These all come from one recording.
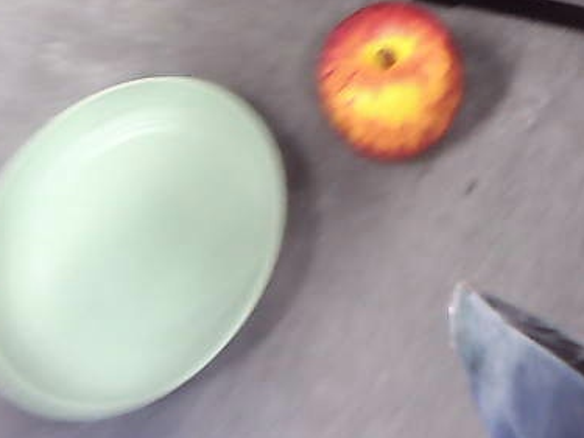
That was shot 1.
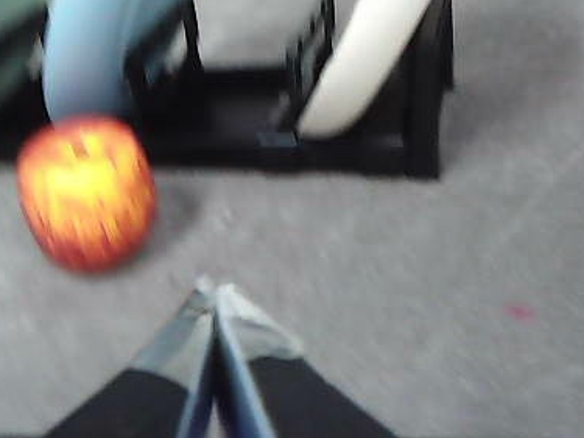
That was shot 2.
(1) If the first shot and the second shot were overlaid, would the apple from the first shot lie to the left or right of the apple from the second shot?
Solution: Right.
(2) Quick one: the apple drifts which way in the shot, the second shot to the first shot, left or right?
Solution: Right.
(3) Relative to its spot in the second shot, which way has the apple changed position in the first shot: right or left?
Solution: Right.
